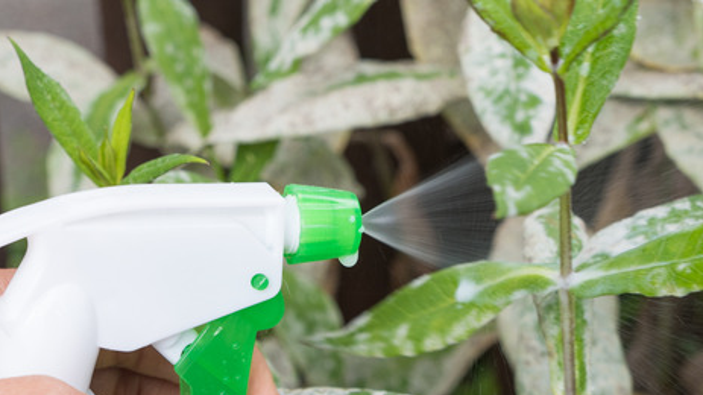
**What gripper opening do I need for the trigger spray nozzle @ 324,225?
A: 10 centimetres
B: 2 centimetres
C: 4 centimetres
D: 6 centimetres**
B: 2 centimetres

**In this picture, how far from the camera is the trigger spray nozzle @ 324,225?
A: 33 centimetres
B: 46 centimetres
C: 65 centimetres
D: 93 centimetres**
B: 46 centimetres

